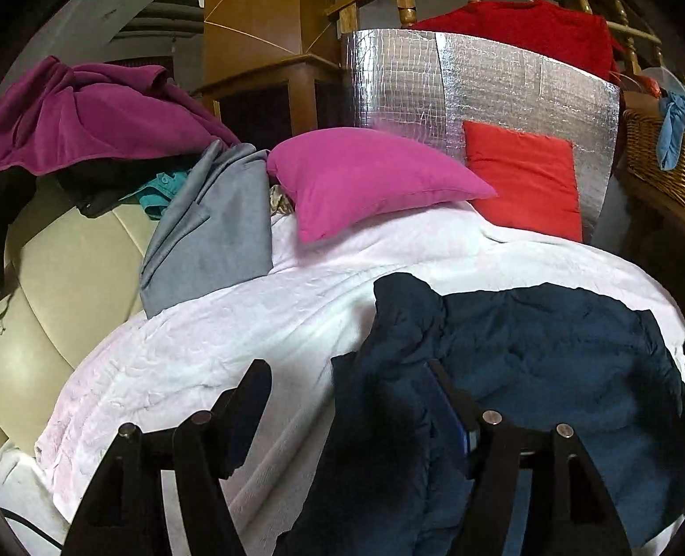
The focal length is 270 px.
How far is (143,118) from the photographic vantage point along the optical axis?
33.8cm

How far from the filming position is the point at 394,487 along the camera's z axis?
4.74 inches

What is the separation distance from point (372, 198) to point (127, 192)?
1.542 ft

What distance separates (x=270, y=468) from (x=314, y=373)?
4.41 inches

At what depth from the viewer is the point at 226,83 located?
25.38 inches

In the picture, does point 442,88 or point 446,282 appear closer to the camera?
point 446,282

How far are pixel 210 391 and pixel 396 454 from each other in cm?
21.0

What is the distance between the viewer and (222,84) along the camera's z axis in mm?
648

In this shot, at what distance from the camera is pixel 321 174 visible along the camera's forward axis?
15.80 inches

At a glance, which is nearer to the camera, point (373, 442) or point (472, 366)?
point (373, 442)

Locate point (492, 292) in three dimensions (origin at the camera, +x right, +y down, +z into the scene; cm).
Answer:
(16.0, 1.4, 25.9)

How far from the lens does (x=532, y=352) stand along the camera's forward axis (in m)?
0.188

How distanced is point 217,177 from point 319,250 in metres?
0.282

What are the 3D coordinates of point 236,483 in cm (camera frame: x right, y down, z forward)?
(-9.2, 17.5, 17.1)

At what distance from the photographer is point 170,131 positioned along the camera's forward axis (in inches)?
15.63

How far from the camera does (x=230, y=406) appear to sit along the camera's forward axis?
0.077m

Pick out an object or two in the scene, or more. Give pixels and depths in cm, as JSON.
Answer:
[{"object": "white blanket", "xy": [203, 343], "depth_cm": 32.3}, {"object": "navy garment", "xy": [543, 352], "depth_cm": 18.4}]

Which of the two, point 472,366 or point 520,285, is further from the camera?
point 520,285
